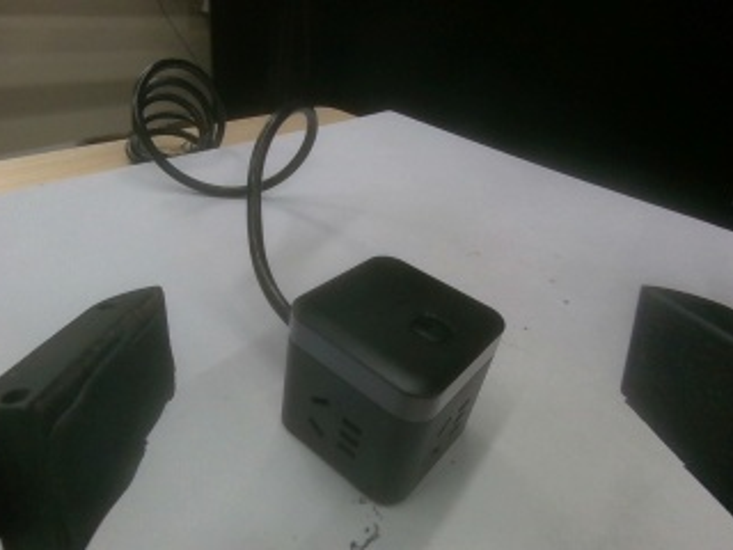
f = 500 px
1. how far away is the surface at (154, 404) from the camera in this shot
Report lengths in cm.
7.8 cm
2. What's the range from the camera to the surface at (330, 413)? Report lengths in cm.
16.8 cm
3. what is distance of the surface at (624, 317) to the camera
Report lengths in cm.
30.2 cm
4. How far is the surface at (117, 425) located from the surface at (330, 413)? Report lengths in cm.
10.7 cm
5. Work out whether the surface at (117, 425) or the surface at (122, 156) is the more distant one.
The surface at (122, 156)
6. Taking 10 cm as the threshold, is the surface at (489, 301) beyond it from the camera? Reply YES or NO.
YES
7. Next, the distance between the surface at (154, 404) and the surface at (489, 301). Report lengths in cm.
23.9 cm
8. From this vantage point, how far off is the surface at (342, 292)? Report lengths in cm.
17.6 cm
